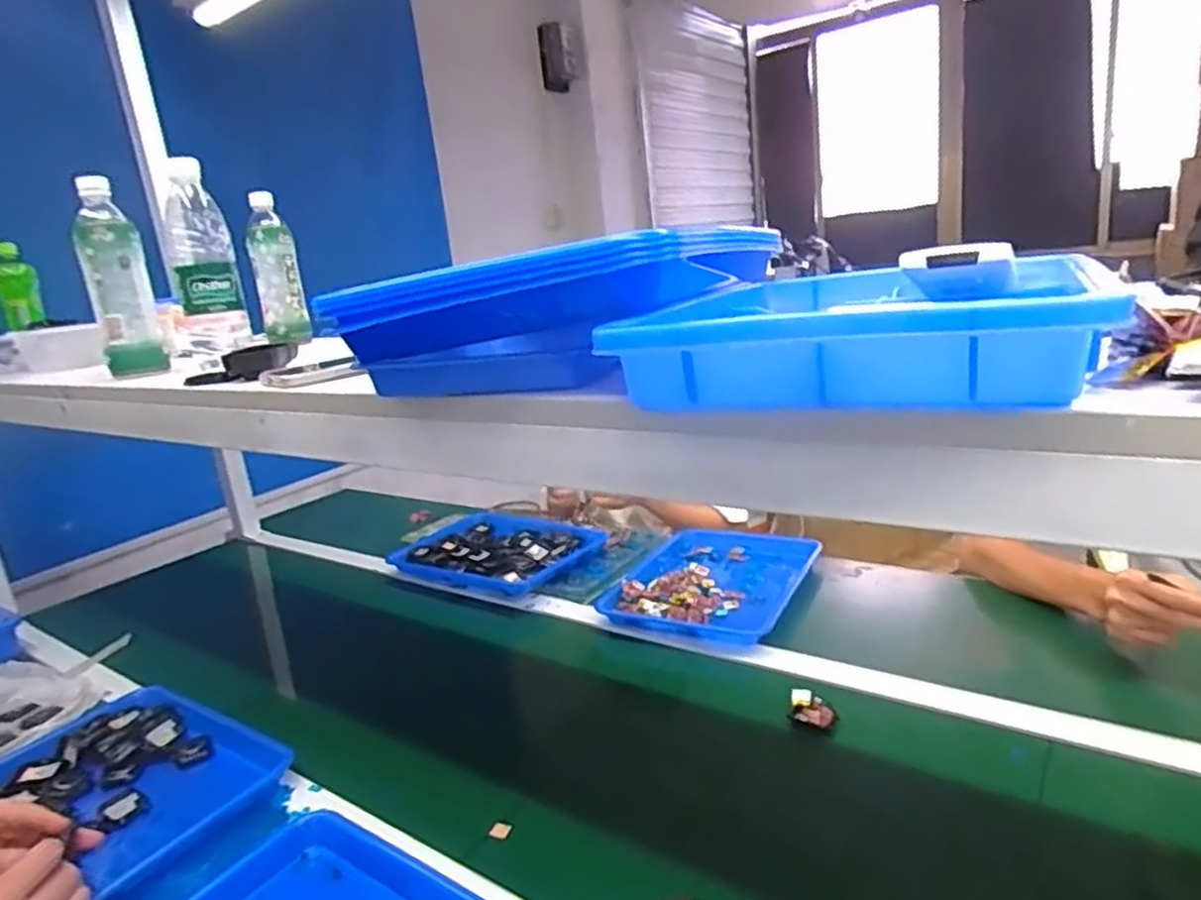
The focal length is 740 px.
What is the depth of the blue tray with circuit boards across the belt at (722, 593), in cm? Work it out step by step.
Endpoints: (595, 606), (820, 547)
Real span ≈ 35.6 cm
Span in pixels = √((820 - 595)² + (606 - 547)²) = 233 px
Depth = focal length · real span / span in pixels = 740 · 35.6 / 233 = 113.1 cm
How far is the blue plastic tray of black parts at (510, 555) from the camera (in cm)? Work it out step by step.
Endpoints: (387, 562), (606, 536)
Real span ≈ 38.8 cm
Span in pixels = √((606 - 387)² + (562 - 536)²) = 221 px
Depth = focal length · real span / span in pixels = 740 · 38.8 / 221 = 129.9 cm
